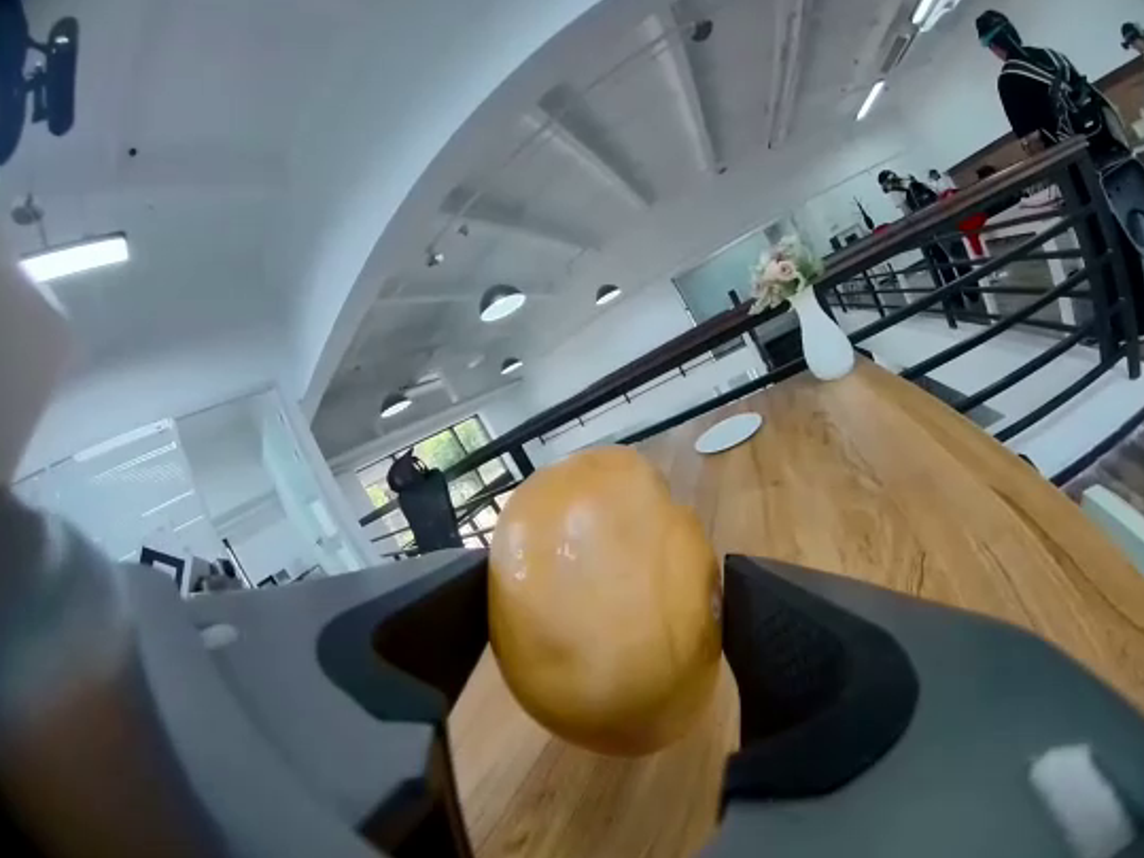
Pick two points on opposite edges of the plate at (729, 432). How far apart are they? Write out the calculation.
Real size ≈ 15.1 cm
Opposite edges: (697, 449), (760, 418)
Size in pixels = √((760 - 697)² + (449 - 418)²) = 70 px
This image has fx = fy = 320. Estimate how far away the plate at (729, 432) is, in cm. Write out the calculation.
Depth = focal length · real size / size in pixels = 320 · 15.1 / 70 = 69.0 cm
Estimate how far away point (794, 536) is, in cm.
31.5
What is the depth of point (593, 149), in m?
3.683
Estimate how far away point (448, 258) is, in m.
4.279
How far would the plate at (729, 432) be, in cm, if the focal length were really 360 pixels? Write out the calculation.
Depth = focal length · real size / size in pixels = 360 · 15.1 / 70 = 77.7 cm
